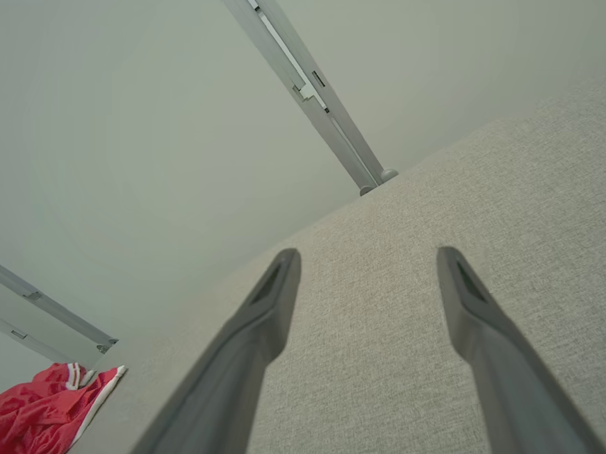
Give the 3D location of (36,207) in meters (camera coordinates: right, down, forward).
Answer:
(-0.656, -0.049, 0.938)

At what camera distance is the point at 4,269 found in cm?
107.2

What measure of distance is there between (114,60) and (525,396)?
852mm

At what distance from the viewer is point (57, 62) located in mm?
735

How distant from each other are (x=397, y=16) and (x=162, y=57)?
45.3 cm

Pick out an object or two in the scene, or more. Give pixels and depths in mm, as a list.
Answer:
- garment (29, 426): 483 mm
- post (306, 86): 700 mm

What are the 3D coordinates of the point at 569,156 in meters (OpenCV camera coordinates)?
(0.224, -0.060, 0.258)

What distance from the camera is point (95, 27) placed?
690mm

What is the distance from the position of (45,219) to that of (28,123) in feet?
0.834

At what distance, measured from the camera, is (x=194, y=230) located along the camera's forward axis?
3.030ft

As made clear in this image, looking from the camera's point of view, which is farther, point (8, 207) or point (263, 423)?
point (8, 207)

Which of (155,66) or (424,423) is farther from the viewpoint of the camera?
(155,66)

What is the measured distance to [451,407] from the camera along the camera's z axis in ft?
0.600

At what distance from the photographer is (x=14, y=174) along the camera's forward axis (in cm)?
89.3

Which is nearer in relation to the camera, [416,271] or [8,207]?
[416,271]

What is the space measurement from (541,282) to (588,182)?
0.097 meters

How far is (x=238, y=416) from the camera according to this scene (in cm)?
6.8

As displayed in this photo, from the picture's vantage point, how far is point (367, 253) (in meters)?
0.338
